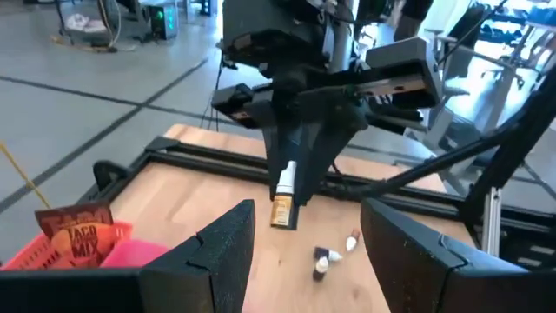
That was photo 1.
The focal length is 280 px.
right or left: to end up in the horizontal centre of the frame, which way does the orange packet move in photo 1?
right
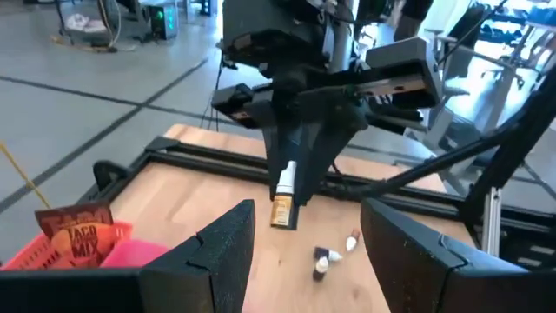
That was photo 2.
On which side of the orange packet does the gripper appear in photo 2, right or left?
right
